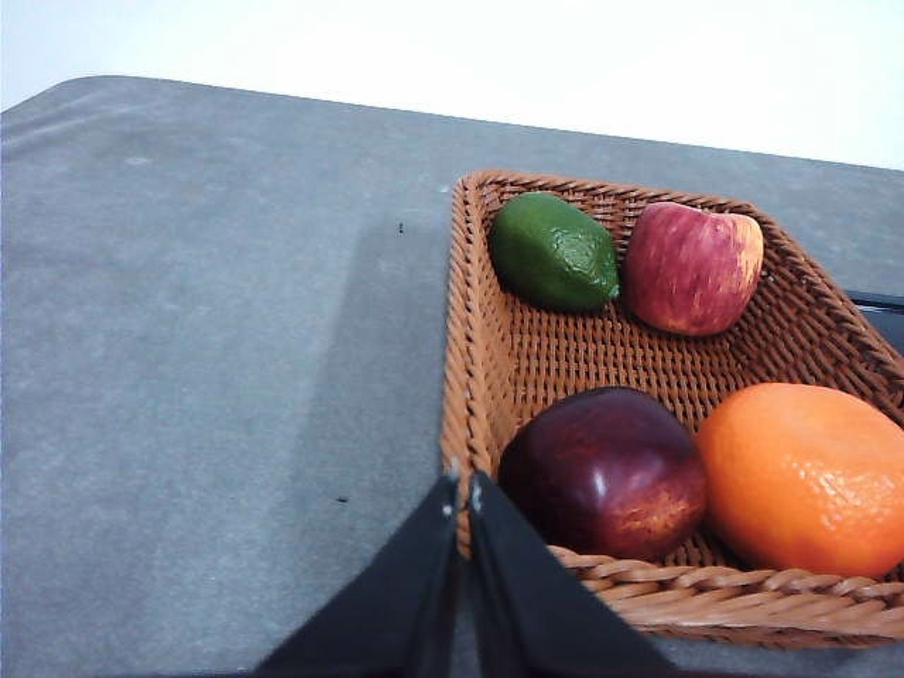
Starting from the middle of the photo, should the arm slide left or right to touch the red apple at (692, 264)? right
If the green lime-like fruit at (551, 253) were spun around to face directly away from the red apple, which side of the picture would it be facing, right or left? left
